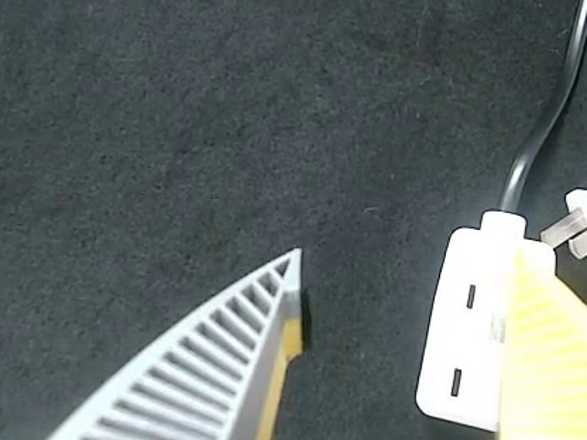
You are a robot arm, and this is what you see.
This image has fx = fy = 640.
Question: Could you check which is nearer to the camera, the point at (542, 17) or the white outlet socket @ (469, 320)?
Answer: The white outlet socket @ (469, 320).

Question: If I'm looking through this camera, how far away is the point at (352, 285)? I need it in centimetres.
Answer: 18.4 centimetres.

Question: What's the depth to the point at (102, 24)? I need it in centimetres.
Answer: 21.7 centimetres.

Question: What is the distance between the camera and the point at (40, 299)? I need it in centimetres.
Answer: 19.4 centimetres.

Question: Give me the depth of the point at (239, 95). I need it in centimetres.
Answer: 20.4 centimetres.

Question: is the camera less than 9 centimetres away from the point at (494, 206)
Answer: No.

